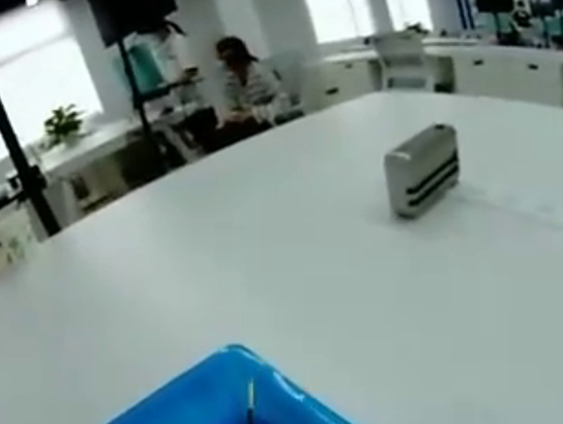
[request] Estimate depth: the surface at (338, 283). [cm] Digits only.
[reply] 30.3
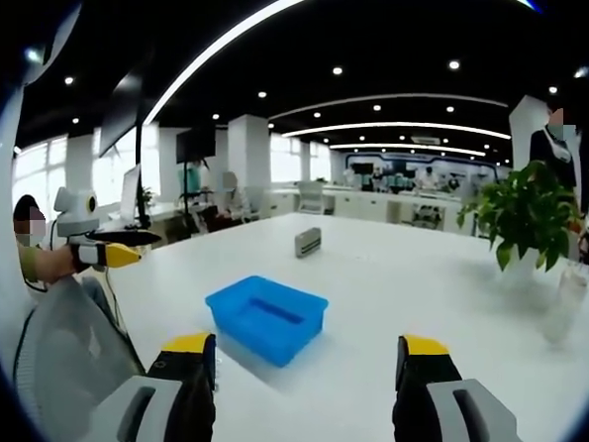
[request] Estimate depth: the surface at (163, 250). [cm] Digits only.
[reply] 70.0
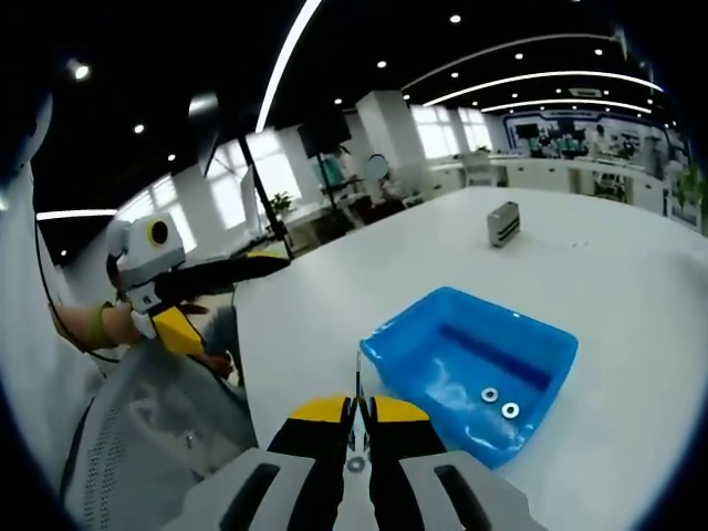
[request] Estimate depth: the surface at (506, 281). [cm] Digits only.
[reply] 30.4
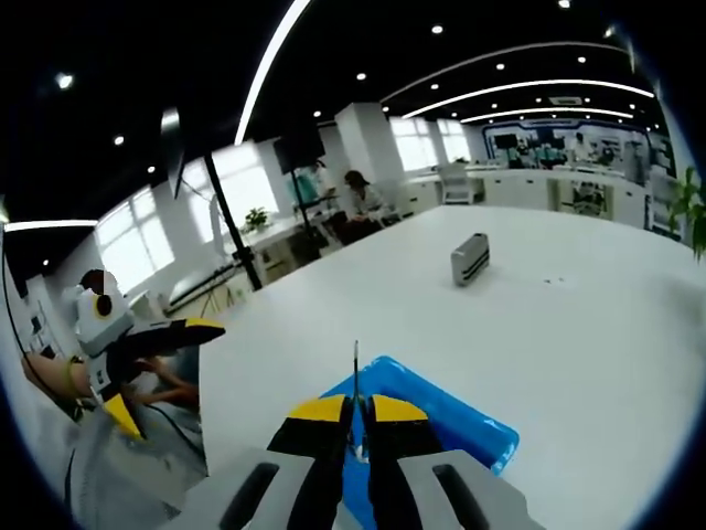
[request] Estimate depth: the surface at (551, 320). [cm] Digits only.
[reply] 24.8
